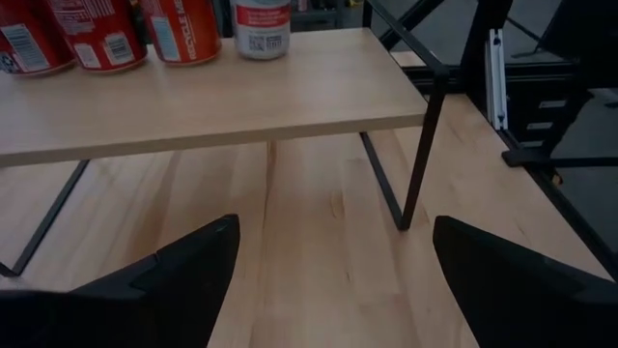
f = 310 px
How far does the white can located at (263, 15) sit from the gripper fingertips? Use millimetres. roughly 250 mm
